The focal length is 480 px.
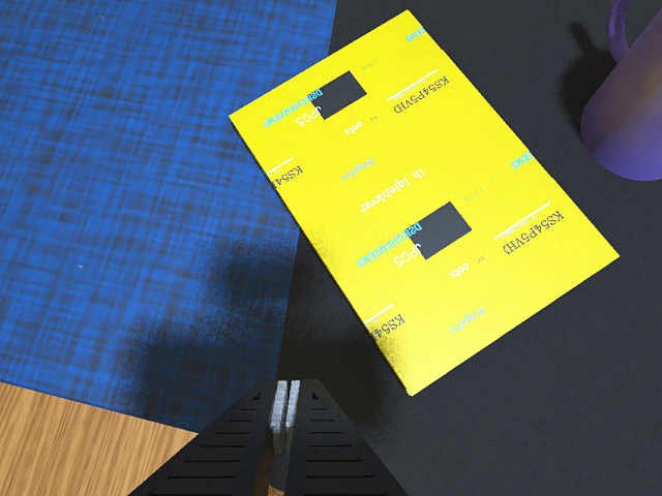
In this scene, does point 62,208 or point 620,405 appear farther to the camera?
point 62,208

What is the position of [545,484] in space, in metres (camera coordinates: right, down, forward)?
(0.119, 0.131, 0.264)

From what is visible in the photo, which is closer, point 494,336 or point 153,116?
point 494,336

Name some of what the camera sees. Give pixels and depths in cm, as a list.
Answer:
- book (419, 199): 29.6 cm

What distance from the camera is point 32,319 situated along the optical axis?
31.3 centimetres

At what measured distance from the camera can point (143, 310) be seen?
12.14 inches

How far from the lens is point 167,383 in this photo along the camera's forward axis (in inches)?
11.61

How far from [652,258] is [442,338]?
5.57 inches

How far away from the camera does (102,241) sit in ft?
1.061

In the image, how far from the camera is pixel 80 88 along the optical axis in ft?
1.175

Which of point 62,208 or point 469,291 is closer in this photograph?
point 469,291

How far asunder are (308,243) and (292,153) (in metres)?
0.060

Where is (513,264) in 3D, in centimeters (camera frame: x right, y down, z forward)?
(10.7, 0.9, 28.1)

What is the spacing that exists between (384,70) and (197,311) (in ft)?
0.663

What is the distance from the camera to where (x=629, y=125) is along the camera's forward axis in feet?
0.888

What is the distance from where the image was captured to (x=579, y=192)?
307 millimetres

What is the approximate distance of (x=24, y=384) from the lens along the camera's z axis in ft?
0.989

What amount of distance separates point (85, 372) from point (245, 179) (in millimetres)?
160
